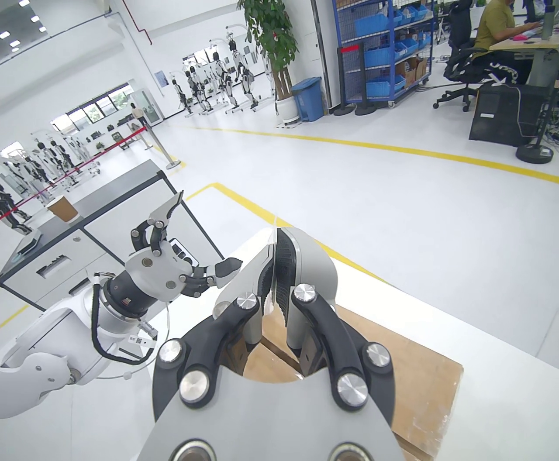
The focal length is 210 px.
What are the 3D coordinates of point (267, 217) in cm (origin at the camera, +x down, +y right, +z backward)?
(-12.6, -9.0, -186.1)

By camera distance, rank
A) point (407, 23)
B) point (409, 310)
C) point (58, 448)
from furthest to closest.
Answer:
point (407, 23)
point (58, 448)
point (409, 310)

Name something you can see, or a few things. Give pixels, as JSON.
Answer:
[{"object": "paper cup", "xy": [63, 208]}]

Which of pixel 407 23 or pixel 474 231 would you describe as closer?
pixel 474 231

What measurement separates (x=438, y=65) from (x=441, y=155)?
11.258ft

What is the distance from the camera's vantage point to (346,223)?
1.578m

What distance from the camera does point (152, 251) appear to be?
0.265 meters

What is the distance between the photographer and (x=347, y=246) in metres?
1.428

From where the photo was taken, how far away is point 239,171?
2.672 m

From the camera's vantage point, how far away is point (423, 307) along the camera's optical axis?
0.470m

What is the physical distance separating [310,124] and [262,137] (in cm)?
76.5

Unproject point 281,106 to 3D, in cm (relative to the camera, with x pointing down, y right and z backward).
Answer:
(-194.7, 6.2, -324.4)

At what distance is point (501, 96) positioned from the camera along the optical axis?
5.121 feet

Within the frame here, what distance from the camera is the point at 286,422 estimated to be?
0.199 feet

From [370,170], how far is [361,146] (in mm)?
505

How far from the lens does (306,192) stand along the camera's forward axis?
1976mm

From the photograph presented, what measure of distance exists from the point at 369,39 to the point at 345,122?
101.1 cm

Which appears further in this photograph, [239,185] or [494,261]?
[239,185]
